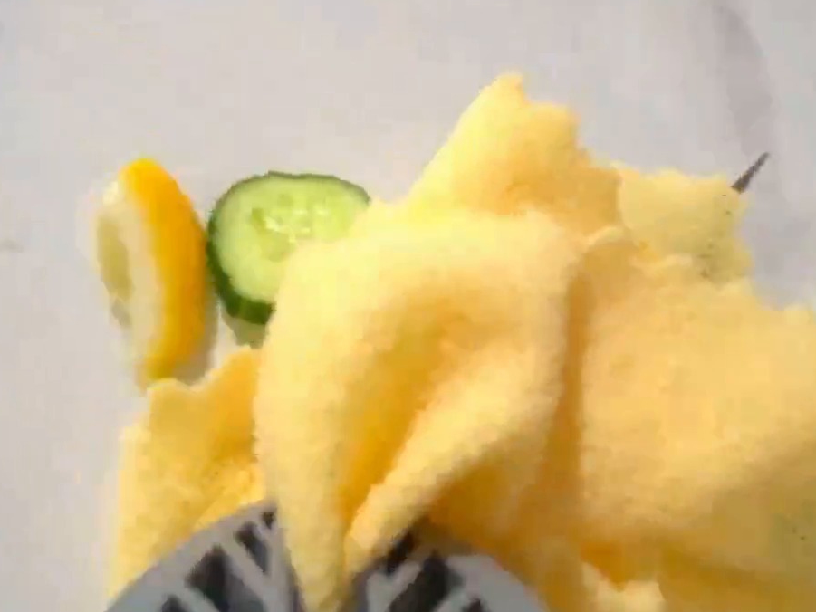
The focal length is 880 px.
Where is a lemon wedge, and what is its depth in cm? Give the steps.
Pixel: (144, 234)
Edges: (123, 169), (189, 360)
Apparent size = sqrt((189 - 123)^2 + (360 - 169)^2) = 202 px
Actual size ≈ 3.0 cm
Distance = focal length * actual size / apparent size = 880 * 3.0 / 202 = 13.1 cm
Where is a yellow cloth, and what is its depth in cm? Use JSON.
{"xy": [538, 366], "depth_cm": 9.9}
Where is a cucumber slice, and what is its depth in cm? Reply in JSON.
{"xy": [264, 215], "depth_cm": 13.9}
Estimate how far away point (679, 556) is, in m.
0.12
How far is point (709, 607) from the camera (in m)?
0.12
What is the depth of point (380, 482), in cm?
9.5
